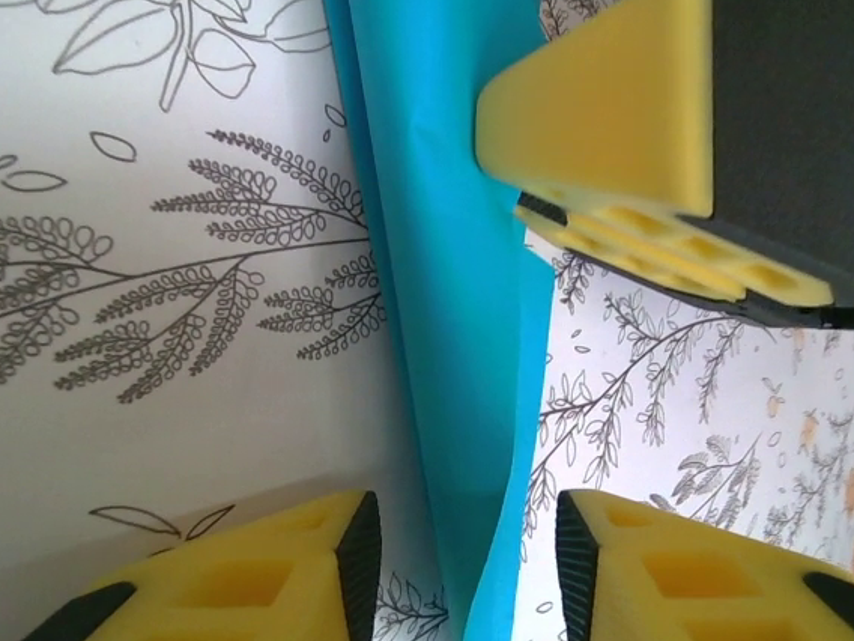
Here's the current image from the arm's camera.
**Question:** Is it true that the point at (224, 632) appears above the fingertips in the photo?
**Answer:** No.

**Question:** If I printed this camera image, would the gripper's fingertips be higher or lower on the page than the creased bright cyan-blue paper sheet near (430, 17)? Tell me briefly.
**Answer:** The gripper's fingertips are lower in the camera image.

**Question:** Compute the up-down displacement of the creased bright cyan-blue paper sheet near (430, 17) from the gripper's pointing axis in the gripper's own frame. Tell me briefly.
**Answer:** Approximately 7.2 centimetres up.

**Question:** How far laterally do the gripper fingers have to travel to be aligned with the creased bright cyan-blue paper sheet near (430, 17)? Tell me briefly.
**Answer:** Around 0.6 centimetres to the left.

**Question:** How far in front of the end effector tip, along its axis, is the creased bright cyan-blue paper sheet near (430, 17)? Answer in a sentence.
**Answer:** That'd be 3.1 centimetres.

